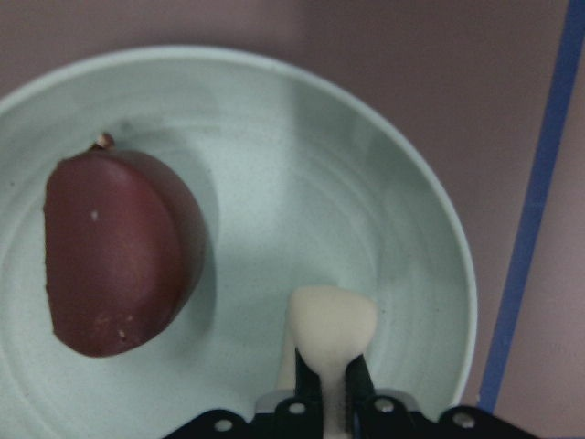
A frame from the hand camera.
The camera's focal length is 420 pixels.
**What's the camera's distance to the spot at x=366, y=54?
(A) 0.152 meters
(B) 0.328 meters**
A

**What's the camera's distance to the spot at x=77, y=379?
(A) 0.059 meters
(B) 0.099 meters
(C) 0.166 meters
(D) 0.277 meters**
C

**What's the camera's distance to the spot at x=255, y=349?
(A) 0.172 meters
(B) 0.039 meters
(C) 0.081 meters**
A

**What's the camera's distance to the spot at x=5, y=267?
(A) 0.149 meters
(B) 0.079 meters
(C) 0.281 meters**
A

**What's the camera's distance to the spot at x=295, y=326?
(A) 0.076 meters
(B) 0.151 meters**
B

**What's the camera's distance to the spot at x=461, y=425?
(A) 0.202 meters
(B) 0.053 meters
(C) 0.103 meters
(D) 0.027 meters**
C

